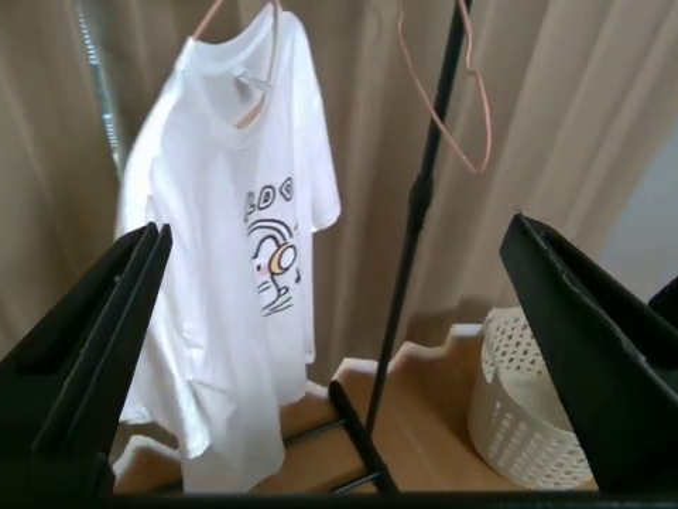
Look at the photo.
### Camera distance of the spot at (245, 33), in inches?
Approx. 18.8 in

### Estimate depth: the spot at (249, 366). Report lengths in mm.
Approx. 662 mm

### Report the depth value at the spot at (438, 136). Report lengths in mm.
Approx. 650 mm

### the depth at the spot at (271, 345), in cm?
Approx. 82.8 cm

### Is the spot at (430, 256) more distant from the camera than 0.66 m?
Yes

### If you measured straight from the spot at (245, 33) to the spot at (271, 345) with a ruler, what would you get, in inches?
Approx. 20.9 in

